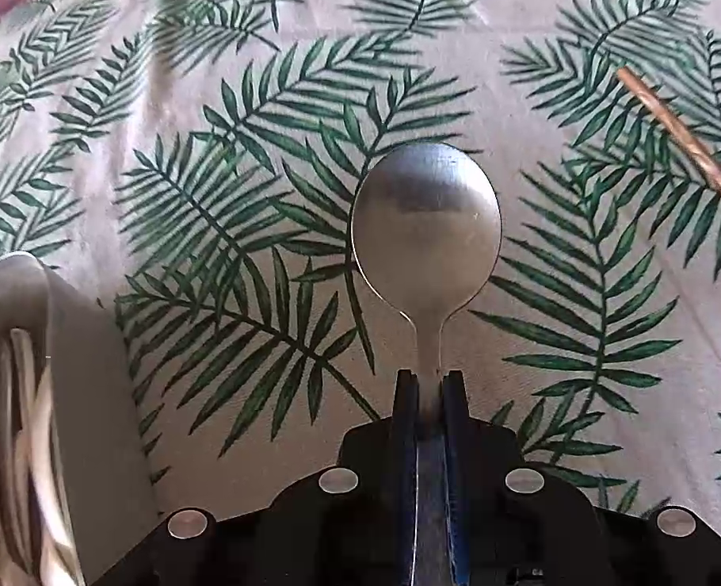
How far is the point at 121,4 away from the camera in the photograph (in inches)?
12.36

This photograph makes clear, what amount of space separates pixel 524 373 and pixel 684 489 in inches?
2.95

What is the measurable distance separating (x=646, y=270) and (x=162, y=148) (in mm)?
233

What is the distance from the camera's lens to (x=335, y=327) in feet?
0.586

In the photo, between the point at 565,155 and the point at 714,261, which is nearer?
the point at 714,261

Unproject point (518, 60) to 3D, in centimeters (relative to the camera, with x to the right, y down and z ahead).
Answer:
(8.0, -12.2, 22.5)

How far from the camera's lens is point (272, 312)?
18.4cm

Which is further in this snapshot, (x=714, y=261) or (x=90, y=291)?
(x=90, y=291)

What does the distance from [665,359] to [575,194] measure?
7.9cm

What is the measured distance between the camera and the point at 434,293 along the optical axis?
0.136m

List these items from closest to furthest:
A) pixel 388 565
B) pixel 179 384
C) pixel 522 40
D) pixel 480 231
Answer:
pixel 388 565
pixel 480 231
pixel 179 384
pixel 522 40

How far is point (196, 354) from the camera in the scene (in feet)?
0.595

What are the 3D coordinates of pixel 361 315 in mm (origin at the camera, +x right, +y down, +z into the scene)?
(0, 8, 179)

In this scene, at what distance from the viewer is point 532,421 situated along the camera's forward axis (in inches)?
6.08

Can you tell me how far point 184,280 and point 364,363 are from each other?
8.4cm

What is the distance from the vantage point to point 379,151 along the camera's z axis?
210 millimetres

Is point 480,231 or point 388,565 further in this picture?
point 480,231

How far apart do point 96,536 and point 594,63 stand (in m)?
0.299

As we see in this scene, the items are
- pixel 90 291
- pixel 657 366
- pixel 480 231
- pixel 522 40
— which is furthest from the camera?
pixel 522 40

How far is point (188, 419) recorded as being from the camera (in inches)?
6.73

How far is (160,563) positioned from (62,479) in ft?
0.233

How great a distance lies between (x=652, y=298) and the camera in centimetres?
16.5

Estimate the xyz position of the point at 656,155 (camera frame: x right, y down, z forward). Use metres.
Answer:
(0.138, -0.064, 0.192)
